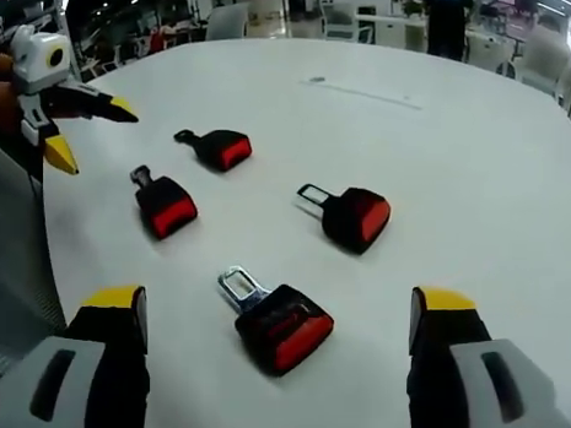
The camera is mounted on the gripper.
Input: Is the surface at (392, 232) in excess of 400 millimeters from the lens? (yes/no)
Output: no
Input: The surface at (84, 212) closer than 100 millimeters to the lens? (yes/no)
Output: no
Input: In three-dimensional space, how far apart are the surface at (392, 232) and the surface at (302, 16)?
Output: approximately 5783 millimeters
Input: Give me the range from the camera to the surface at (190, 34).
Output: approximately 3639 millimeters
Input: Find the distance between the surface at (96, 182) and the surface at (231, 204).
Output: approximately 249 millimeters
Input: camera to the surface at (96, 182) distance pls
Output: approximately 332 millimeters
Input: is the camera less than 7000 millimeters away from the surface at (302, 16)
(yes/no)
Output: yes
